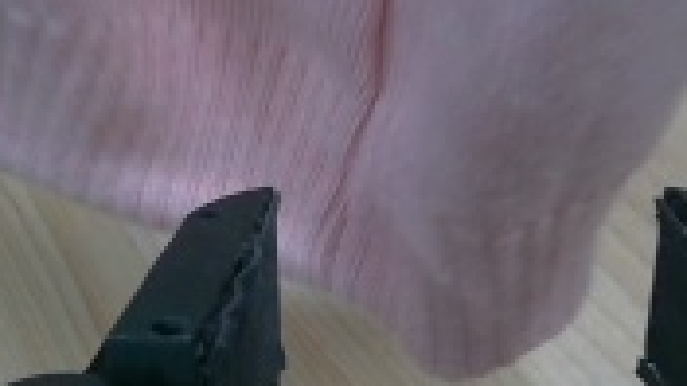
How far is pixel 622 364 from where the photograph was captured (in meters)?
0.213

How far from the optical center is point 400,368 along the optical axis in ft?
0.714

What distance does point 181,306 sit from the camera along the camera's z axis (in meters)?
0.079

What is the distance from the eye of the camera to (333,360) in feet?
0.724

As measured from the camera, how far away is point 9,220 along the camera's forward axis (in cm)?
25.6

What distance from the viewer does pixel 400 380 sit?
0.216 m

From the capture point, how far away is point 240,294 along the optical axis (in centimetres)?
8.5
